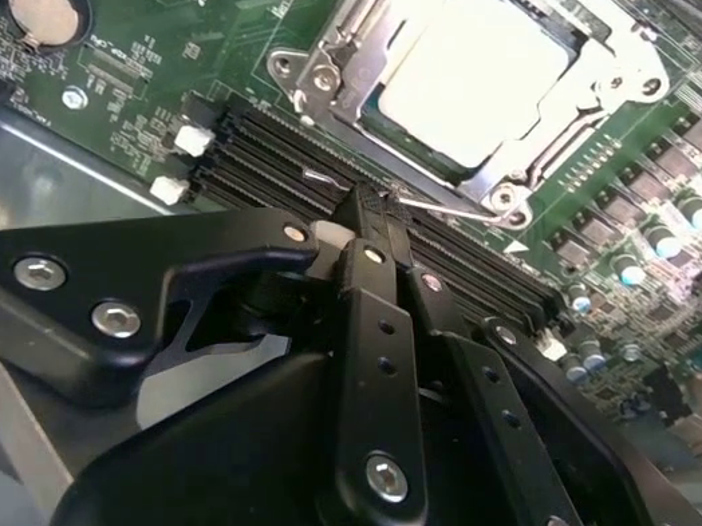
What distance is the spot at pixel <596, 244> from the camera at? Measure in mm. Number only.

185

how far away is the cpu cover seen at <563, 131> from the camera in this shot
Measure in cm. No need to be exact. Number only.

16

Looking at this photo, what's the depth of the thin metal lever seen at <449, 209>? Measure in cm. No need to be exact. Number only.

18

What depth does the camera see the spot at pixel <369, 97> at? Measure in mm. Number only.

158

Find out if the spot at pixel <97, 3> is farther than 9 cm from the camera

Yep

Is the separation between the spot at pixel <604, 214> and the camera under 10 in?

Yep

